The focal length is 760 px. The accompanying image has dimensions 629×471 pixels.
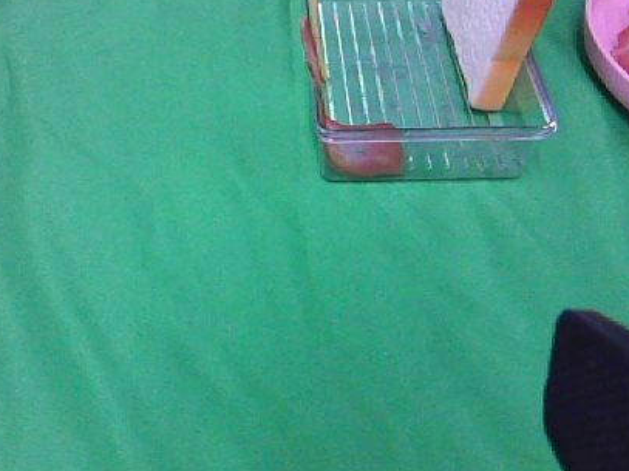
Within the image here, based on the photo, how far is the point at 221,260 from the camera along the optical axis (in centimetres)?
42.4

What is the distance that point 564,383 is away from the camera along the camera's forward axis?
0.122 metres

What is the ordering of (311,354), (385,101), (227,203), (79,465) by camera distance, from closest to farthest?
(79,465)
(311,354)
(227,203)
(385,101)

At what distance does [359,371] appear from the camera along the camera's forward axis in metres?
0.393

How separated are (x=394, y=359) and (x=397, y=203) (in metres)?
0.100

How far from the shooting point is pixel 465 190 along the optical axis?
1.523 ft

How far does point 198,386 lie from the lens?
38.1 cm

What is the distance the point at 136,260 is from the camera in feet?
1.378

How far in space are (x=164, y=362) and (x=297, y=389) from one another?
6.8 centimetres

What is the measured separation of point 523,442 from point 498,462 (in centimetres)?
1.7

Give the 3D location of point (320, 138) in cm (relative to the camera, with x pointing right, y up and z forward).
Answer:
(0.4, 5.6, 43.8)

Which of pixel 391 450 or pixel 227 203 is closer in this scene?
pixel 391 450

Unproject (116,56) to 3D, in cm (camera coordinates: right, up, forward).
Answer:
(-13.7, 12.4, 51.2)

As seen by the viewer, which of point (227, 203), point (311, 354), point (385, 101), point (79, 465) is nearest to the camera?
point (79, 465)

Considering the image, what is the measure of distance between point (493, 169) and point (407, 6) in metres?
0.161

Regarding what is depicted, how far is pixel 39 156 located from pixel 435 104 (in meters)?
0.255

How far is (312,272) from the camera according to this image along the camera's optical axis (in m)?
0.424

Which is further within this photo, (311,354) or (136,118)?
(136,118)

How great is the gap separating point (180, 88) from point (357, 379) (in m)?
0.229

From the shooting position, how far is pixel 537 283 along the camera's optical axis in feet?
1.411

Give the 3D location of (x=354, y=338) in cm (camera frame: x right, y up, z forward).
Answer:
(2.0, -5.3, 40.3)

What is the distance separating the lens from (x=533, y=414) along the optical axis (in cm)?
38.7
